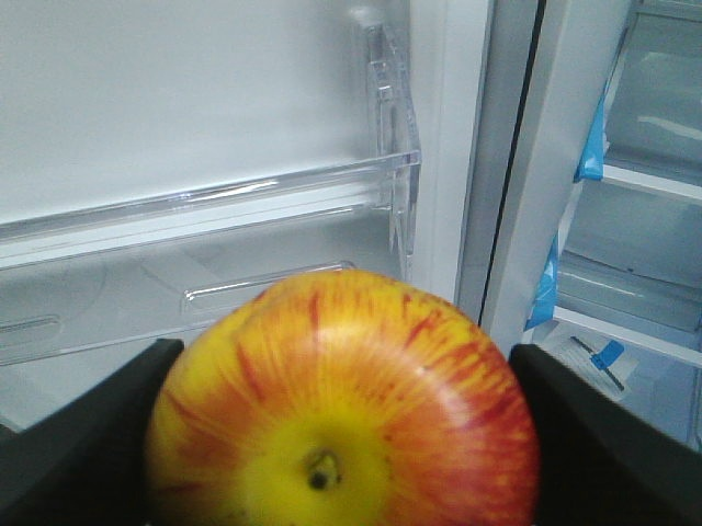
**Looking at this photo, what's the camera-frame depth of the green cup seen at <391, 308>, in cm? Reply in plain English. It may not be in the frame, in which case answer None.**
None

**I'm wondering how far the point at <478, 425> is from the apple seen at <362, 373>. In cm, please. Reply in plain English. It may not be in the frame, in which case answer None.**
approx 3.0 cm

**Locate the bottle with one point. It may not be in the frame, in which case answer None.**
None

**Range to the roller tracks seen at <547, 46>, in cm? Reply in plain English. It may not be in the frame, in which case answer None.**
None

